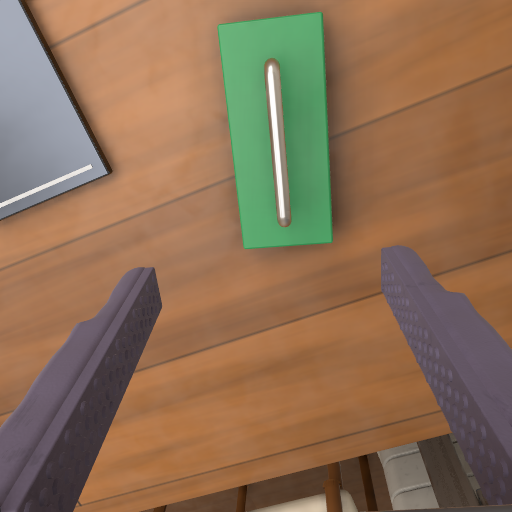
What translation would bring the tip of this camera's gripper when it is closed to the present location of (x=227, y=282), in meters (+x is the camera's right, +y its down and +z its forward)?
(-0.030, 0.015, 0.237)

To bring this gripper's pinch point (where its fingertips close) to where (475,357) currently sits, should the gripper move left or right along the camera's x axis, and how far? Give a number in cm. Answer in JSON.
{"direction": "right", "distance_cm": 4.3}

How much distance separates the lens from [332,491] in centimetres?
82.7

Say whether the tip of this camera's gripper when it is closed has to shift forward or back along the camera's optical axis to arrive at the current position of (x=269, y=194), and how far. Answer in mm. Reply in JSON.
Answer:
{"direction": "forward", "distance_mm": 175}

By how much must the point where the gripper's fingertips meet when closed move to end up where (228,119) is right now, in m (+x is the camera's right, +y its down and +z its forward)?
(-0.024, -0.105, 0.158)

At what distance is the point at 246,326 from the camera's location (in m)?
0.42

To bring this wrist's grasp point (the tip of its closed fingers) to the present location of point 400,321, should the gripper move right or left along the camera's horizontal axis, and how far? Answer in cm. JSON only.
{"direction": "right", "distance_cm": 4.0}

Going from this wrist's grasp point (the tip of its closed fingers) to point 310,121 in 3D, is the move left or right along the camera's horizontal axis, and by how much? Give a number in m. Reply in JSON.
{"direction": "right", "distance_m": 0.034}

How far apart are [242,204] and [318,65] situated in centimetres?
11.0

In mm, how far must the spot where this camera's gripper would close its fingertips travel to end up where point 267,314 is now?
250

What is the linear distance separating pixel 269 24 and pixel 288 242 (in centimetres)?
15.2

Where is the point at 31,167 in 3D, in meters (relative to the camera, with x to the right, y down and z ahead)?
(-0.180, -0.071, 0.368)

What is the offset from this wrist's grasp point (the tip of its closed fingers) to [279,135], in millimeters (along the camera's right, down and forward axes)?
(10, -84, 123)

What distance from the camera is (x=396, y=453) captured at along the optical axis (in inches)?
36.43

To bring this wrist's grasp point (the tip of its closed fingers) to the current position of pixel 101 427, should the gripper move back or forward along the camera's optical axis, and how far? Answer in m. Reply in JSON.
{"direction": "back", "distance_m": 0.059}

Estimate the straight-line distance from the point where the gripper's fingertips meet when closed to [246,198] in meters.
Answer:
0.18

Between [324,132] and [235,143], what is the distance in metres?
0.06

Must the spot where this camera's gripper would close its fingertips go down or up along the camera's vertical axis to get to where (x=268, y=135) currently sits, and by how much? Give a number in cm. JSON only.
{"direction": "up", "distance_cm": 9.4}

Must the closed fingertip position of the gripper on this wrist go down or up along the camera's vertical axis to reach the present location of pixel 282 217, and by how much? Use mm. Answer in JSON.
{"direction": "up", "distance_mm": 34}

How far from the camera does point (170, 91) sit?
1.146 ft
